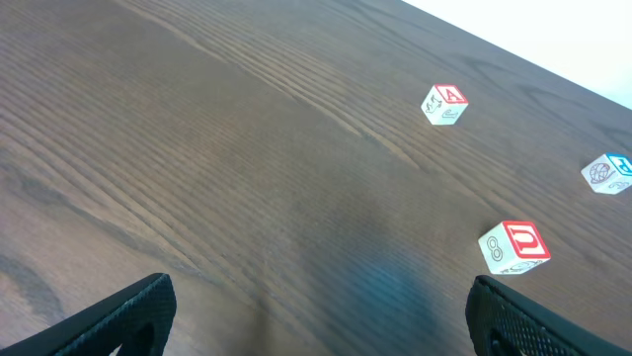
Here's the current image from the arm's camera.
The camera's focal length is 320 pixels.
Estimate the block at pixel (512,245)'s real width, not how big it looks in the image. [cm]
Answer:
4.3
